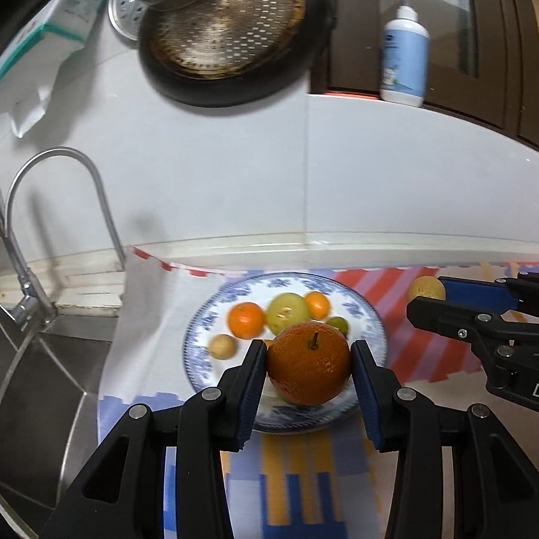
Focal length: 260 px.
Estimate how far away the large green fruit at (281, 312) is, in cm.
26.6
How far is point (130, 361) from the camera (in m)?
0.234
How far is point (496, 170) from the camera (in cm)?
29.2
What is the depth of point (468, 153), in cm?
27.8
